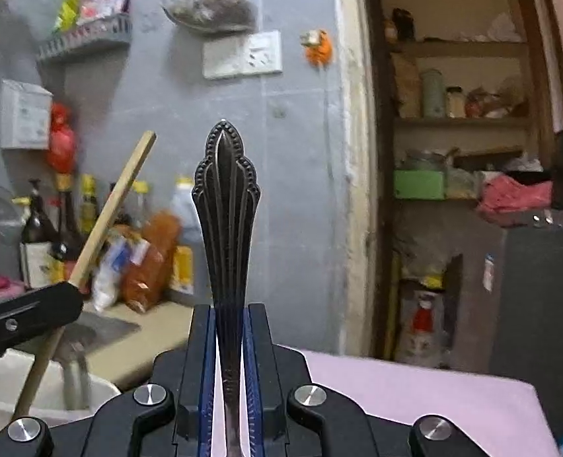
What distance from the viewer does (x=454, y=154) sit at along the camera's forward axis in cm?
181.5

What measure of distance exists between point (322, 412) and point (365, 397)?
412 millimetres

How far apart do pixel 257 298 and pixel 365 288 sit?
0.740ft

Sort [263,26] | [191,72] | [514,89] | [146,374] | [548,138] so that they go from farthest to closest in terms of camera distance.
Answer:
[514,89] → [548,138] → [191,72] → [263,26] → [146,374]

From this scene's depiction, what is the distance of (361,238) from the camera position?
0.77 m

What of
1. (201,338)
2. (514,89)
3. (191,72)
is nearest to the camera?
(201,338)

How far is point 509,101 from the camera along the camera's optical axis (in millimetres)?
1732

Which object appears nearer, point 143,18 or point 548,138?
point 143,18

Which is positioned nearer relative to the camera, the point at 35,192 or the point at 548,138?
the point at 35,192

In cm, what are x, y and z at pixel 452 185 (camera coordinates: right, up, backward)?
(82.7, 19.6, -182.0)

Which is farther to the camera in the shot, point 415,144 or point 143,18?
point 415,144

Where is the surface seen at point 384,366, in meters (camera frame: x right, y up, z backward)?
(0.144, -0.187, -0.519)

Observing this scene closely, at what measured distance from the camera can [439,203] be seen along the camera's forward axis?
1.91 meters

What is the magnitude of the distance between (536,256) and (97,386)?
3.598 feet

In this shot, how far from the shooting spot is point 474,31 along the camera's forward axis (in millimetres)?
1749

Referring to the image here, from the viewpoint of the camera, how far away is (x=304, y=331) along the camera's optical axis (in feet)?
2.69

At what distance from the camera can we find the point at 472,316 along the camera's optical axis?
1.26 metres

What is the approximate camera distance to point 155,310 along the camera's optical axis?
2.457 feet

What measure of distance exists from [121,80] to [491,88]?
69.04 inches

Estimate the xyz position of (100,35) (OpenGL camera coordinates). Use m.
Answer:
(-0.398, 0.436, -0.775)

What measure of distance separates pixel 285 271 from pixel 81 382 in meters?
0.59

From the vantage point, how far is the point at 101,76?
914 mm

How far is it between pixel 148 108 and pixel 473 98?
1.61 meters
